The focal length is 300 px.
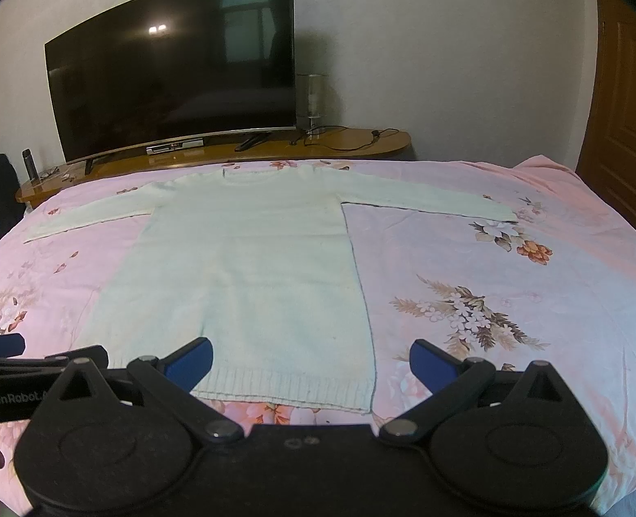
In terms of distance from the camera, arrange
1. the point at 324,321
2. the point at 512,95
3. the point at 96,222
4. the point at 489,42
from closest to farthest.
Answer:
the point at 324,321, the point at 96,222, the point at 489,42, the point at 512,95

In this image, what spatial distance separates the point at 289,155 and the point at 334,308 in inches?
31.44

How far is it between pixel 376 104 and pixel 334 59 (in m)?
0.291

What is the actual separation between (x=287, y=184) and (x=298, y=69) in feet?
2.903

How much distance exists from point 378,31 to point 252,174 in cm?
98.9

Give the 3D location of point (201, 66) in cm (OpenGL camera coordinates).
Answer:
(-44.4, 74.3, -93.3)

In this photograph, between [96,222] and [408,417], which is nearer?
[408,417]

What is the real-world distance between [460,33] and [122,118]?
1.575 meters

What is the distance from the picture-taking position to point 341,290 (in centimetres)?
37.5

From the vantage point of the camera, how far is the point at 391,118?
4.281 feet

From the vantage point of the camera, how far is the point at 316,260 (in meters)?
0.420

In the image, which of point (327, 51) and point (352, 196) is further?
point (327, 51)

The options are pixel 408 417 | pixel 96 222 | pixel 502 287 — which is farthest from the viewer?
pixel 96 222

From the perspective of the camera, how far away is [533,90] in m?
1.111

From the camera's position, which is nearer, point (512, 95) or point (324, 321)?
point (324, 321)

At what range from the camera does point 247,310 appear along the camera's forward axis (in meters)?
0.343

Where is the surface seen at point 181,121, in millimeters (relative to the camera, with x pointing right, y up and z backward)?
(-556, 568, -1063)

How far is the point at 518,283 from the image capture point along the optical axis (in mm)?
391

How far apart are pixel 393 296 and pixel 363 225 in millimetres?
166

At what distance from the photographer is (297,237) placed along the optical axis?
46.4 centimetres

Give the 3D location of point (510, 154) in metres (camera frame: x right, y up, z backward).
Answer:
(1.062, 0.581, -1.354)

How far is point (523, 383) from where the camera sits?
0.215ft

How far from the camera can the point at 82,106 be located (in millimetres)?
934
